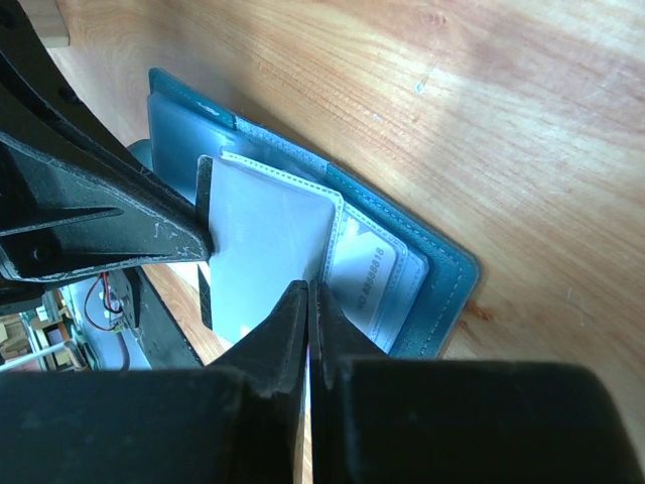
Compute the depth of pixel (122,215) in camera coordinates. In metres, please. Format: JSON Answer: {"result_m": 0.161}
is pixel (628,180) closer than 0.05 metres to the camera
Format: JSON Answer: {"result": false}
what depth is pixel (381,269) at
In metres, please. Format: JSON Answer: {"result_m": 0.130}
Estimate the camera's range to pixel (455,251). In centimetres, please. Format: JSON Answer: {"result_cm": 11.4}
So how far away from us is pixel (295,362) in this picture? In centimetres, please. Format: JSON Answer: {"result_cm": 8.0}
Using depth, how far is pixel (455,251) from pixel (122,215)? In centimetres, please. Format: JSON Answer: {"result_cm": 12.1}
